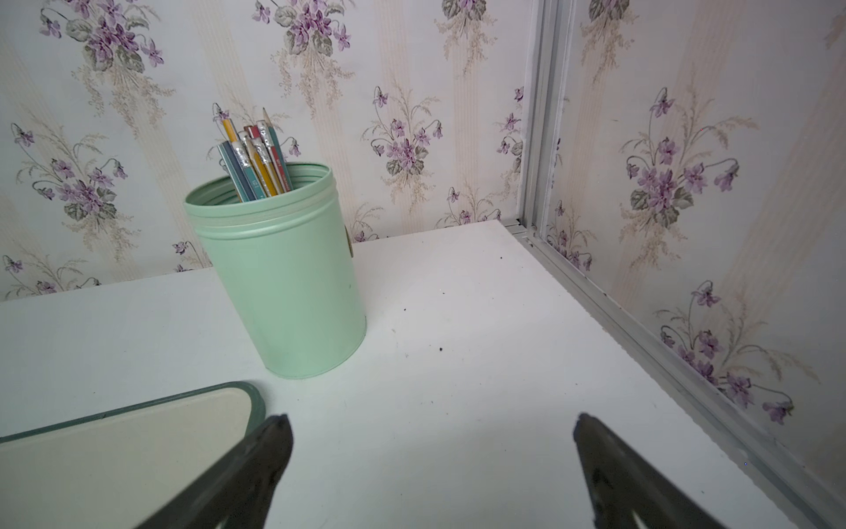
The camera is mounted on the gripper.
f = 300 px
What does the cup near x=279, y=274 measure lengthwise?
6.0 inches
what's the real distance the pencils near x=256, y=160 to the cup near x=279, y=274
3.4 inches
